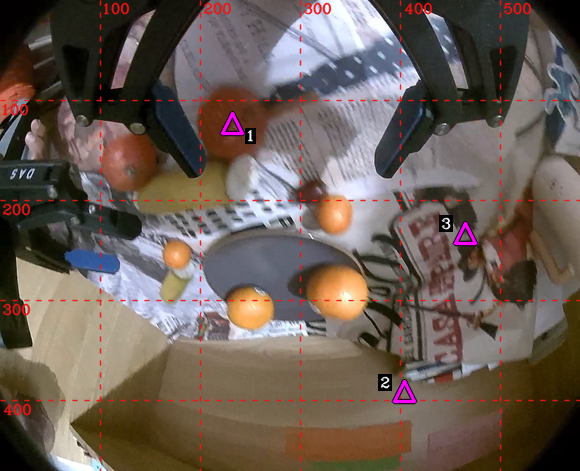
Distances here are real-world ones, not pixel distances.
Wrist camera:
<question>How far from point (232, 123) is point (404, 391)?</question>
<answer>about 411 mm</answer>
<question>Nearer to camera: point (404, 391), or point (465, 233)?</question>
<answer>point (465, 233)</answer>
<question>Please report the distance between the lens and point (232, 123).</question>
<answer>about 112 mm</answer>
